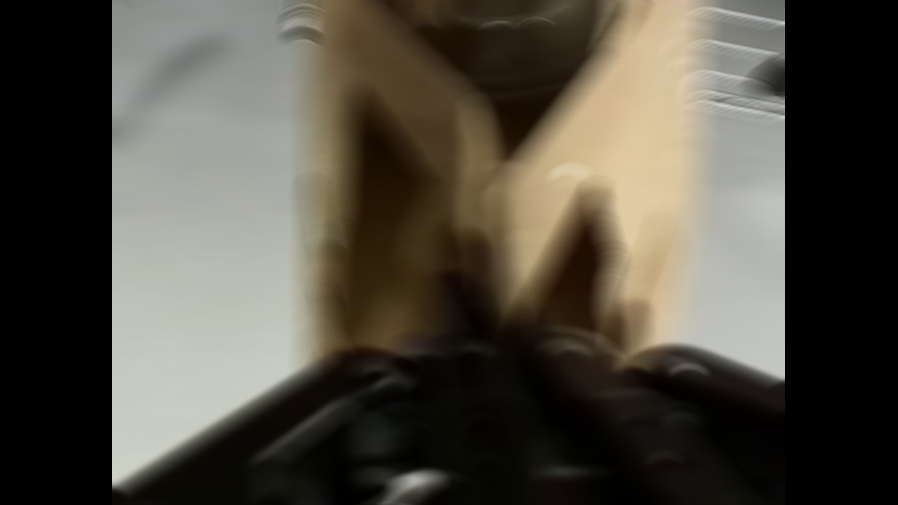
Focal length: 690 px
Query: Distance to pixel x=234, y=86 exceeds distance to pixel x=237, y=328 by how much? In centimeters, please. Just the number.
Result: 21.5
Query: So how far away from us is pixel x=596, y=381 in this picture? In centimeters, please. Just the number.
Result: 12.1
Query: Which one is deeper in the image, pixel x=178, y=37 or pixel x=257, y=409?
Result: pixel x=178, y=37
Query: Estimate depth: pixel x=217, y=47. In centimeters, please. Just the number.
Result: 84.4
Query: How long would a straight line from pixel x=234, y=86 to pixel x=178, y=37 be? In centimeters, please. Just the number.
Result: 12.3
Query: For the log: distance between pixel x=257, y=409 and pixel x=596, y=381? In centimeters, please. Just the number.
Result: 5.7
